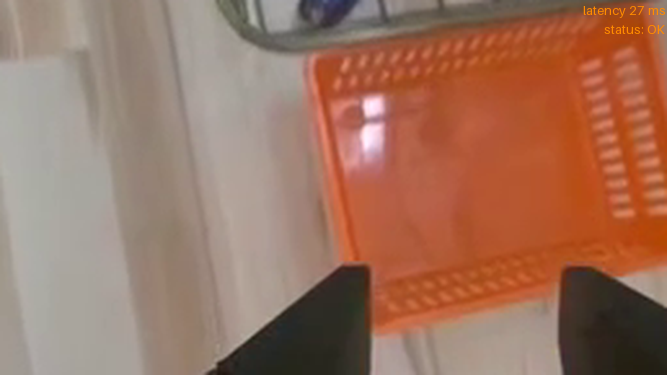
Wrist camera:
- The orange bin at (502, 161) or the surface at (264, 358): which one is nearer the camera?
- The surface at (264, 358) is closer to the camera.
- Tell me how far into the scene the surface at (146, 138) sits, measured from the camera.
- The camera is 37.2 cm from the surface at (146, 138).
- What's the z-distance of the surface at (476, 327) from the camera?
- It's roughly 38.9 cm from the lens.
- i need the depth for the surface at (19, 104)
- I'd estimate 36.5 cm.
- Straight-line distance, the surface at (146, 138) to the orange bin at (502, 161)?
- roughly 16.4 cm
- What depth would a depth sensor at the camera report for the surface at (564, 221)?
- Maybe 39.6 cm.
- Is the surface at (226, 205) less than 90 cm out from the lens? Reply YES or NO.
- YES
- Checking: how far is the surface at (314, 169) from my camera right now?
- I'd estimate 38.2 cm.
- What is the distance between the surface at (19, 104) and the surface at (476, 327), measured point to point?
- Straight line: 22.6 cm.
